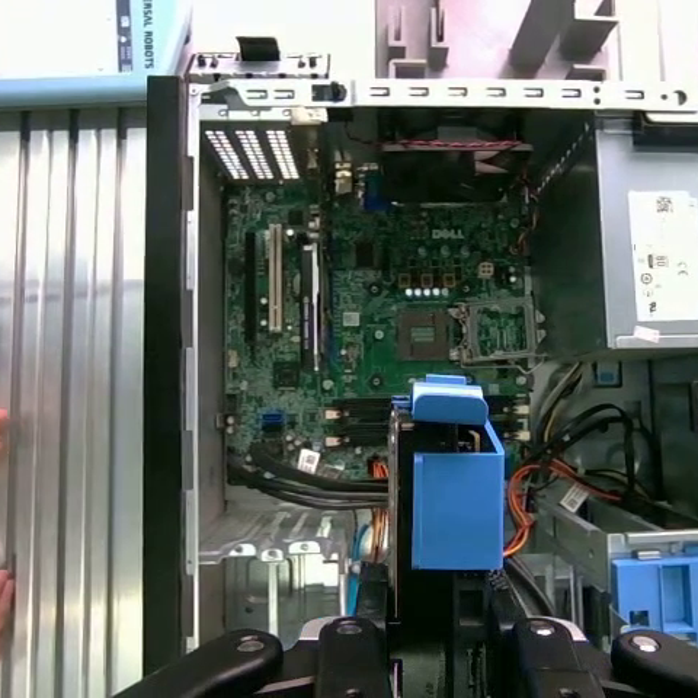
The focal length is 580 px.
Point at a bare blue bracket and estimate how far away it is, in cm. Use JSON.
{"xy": [688, 598], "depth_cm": 31.4}
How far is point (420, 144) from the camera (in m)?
0.333
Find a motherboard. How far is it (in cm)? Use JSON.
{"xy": [418, 290], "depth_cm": 46.3}
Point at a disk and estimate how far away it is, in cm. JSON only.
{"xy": [454, 487], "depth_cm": 12.7}
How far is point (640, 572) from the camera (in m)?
0.311
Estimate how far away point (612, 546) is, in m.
0.322
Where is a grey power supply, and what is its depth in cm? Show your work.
Position in the image: (663, 247)
Edge pixels: (624, 123), (640, 352)
Apparent size = √((640 − 624)² + (352 − 123)²) = 230 px
Actual size ≈ 13.8 cm
Depth = focal length × actual size / apparent size = 580 × 13.8 / 230 = 34.8 cm
